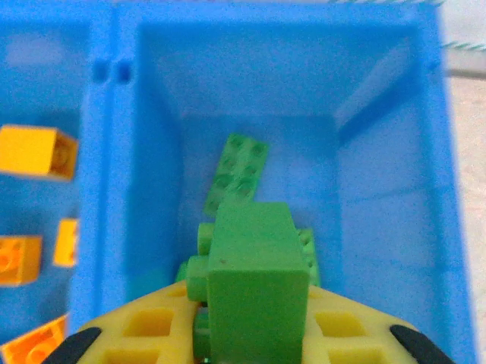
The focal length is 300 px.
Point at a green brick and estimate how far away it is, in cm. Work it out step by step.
Pixel: (244, 157)
Edges: (216, 172), (256, 185)
Span in the image = √((256 - 216)² + (185 - 172)²) = 42 px
True span ≈ 3.0 cm
Depth = focal length · true span / span in the image = 300 · 3.0 / 42 = 21.4 cm
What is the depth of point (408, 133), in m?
0.147
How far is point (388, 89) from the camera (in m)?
0.166
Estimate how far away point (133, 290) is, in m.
0.128
